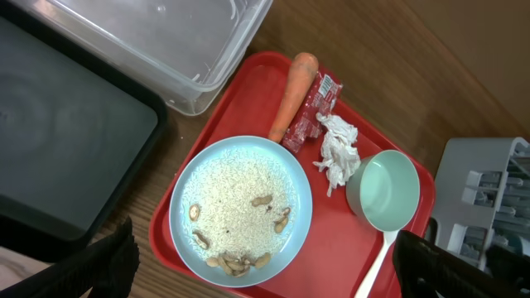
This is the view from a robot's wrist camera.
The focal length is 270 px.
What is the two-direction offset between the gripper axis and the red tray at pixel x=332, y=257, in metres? 0.101 m to the right; 0.251 m down
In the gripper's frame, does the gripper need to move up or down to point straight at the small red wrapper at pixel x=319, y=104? down
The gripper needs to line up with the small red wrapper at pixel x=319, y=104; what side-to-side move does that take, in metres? 0.075 m to the right
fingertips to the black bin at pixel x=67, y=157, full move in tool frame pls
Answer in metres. 0.209 m to the left; 0.059 m down; 0.177 m forward
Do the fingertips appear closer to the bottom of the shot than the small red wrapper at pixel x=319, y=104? yes
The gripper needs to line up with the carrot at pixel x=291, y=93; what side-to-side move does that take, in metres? 0.034 m to the right
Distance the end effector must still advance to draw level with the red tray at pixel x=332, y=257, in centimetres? 22.1 cm
